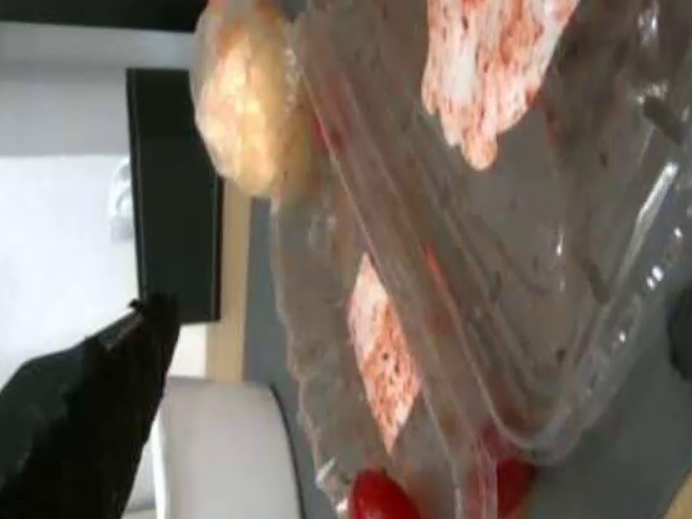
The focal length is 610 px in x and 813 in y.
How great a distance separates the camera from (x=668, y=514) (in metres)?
0.131

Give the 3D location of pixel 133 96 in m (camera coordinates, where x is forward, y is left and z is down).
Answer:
(0.682, 0.229, -0.132)

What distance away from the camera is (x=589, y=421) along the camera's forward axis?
0.154 m

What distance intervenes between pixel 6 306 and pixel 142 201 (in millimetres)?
289

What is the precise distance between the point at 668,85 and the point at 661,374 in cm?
4.7

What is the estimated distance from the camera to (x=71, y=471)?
90 mm

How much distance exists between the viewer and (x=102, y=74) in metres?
0.885

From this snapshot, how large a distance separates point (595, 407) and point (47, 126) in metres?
0.784

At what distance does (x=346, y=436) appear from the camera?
247 mm

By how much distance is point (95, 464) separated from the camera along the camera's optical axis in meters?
0.096

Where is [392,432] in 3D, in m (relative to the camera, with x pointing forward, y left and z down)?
(0.230, -0.018, 0.049)

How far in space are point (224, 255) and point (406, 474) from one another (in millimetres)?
513

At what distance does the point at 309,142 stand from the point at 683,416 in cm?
24.0

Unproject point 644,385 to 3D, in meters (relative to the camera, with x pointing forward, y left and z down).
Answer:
(0.136, -0.069, 0.022)

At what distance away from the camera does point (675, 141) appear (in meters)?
0.125

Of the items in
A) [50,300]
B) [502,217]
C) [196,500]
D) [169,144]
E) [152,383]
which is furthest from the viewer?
[50,300]

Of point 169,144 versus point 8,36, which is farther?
point 8,36

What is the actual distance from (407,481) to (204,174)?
19.87 inches

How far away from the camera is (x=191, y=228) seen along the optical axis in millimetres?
700

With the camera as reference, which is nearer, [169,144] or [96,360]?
[96,360]

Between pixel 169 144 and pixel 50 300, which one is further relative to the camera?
pixel 50 300

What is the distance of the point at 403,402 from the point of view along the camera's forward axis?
225 mm

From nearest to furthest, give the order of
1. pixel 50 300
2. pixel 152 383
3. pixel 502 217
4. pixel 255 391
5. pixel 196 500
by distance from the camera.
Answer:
pixel 152 383, pixel 502 217, pixel 196 500, pixel 255 391, pixel 50 300
